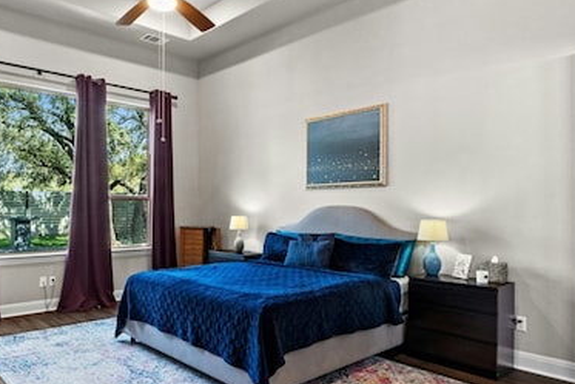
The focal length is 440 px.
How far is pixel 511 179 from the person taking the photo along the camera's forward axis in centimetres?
381

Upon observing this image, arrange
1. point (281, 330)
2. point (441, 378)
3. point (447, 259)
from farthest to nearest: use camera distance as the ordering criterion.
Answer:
point (447, 259) → point (441, 378) → point (281, 330)

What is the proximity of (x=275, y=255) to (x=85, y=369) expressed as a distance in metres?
2.24

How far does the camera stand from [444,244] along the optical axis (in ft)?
13.6

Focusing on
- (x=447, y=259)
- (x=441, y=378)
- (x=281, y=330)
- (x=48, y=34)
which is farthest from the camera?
(x=48, y=34)

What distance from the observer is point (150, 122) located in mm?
6034

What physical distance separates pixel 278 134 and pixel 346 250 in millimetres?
1966

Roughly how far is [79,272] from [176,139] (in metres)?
2.38

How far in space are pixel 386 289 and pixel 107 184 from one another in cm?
359

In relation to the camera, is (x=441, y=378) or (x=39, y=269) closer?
(x=441, y=378)

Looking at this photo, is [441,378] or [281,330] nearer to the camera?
[281,330]

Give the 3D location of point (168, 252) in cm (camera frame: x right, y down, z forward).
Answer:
(-168, 85, 600)

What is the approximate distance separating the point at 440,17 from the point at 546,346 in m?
2.85

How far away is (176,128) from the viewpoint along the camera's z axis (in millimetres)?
6390

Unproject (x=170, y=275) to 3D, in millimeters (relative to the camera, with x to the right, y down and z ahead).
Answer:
(-997, 707, 3598)

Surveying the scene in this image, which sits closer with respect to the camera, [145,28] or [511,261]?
[511,261]

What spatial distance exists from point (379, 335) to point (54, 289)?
12.3 ft

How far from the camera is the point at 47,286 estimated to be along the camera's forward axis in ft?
15.9

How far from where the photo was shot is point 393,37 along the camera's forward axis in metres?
4.58

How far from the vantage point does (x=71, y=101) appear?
5.28 meters

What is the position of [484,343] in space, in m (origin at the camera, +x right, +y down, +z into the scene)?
(1.42, 1.12, 3.43)

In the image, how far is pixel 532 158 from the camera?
12.2 ft

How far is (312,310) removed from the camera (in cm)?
294
